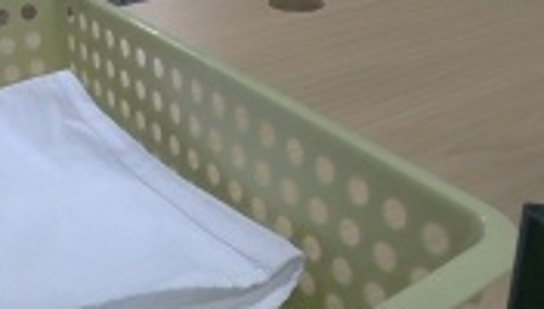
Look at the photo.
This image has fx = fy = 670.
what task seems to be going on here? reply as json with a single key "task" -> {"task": "putting folded fabric into a container or taking it out"}
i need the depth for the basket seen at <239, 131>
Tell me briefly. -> Around 257 mm.
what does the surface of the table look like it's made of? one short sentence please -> it looks like wood or a wood-effect laminate.
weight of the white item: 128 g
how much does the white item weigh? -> 128 g
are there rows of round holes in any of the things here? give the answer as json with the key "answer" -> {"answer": "yes"}
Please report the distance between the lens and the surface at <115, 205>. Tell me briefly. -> It's about 259 mm away.
